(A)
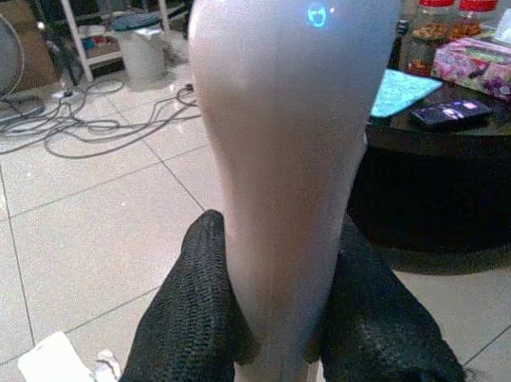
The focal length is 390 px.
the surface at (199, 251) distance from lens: 6.6 cm.
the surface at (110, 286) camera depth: 97.5 cm.
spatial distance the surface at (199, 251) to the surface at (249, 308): 1.3 cm.
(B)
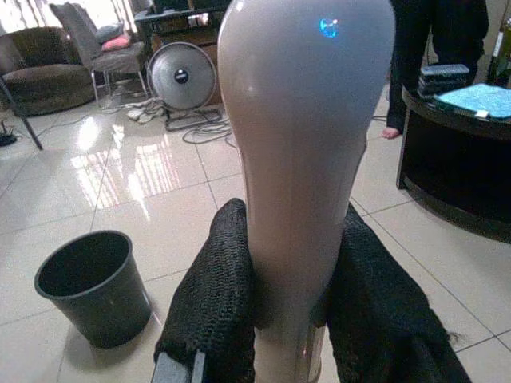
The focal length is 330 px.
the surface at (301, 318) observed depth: 7.3 cm.
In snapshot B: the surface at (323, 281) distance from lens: 6.9 cm.
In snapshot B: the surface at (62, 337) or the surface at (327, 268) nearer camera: The surface at (327, 268).
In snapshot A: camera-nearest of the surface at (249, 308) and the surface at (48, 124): The surface at (249, 308).
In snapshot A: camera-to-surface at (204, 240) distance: 6.8 cm.
